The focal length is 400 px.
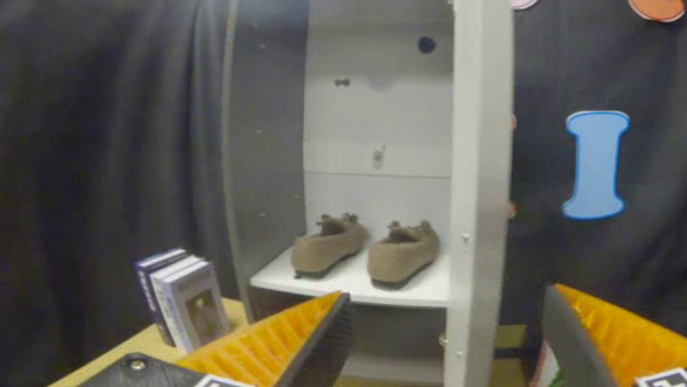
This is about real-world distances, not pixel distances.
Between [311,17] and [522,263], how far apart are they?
83.1 centimetres

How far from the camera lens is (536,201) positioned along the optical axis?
844 mm

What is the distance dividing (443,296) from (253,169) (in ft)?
1.242

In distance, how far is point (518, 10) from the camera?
73.8 centimetres

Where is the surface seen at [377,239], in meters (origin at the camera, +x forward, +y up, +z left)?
(0.864, -0.114, -0.071)

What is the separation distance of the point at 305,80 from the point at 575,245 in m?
0.767

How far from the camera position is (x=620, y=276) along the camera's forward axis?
80.9 centimetres

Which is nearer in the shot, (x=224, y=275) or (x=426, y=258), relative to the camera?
(x=426, y=258)

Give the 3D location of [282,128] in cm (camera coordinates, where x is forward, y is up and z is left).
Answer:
(74.8, 13.7, 11.9)

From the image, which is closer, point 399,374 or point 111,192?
point 399,374

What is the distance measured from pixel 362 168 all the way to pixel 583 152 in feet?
1.621

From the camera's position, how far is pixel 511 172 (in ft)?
2.781

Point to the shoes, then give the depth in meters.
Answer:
(401, 256), 0.625 meters

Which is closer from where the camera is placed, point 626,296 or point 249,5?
point 249,5

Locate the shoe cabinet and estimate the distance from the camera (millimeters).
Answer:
(337,88), 817 millimeters

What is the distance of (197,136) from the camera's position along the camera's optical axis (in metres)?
1.124

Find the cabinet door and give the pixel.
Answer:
(478,149)

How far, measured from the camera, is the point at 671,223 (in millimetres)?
709

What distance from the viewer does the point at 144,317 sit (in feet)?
3.410

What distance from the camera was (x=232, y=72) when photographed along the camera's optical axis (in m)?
0.557
